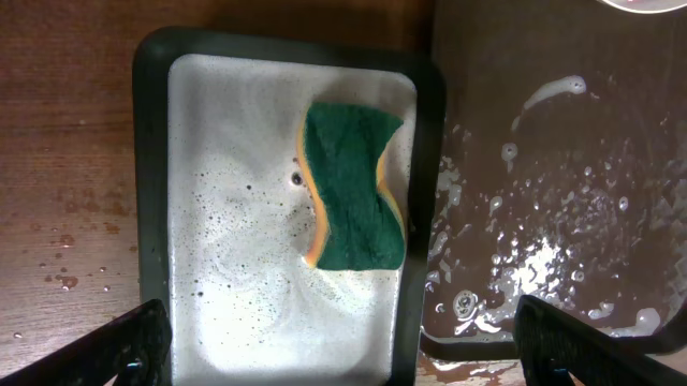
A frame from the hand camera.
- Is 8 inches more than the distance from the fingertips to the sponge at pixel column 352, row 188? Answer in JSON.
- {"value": true}
